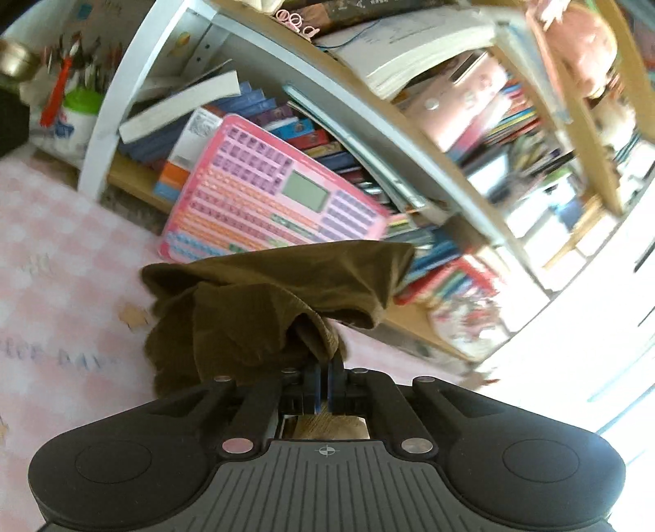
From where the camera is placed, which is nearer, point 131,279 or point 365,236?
point 131,279

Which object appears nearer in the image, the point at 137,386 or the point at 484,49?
the point at 137,386

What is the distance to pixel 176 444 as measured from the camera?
0.057 metres

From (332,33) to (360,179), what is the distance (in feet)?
0.802

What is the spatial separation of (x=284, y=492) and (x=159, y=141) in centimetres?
50.1

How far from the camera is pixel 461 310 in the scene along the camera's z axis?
663 millimetres

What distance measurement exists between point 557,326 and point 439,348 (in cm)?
34.0

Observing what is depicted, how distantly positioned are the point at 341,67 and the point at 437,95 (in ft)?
0.453

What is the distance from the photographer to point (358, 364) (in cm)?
49.8

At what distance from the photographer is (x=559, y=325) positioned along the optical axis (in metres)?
0.626

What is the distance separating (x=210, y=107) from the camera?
1.134 ft

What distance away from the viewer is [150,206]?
0.431 meters

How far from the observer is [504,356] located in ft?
2.321

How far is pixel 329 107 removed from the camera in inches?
17.65

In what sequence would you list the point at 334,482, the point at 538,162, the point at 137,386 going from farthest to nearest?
the point at 538,162 → the point at 137,386 → the point at 334,482

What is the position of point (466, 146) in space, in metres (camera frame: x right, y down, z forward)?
(0.216, -0.213, 0.412)

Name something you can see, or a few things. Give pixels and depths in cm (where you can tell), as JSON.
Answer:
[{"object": "bookshelf", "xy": [409, 135], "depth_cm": 38.8}, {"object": "dark olive-brown garment", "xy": [262, 310]}, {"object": "pink checked mat", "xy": [49, 262]}, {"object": "pink toy keyboard", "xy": [269, 204], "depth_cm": 42.0}]

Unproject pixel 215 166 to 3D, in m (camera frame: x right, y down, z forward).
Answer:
(-0.150, -0.154, 0.369)
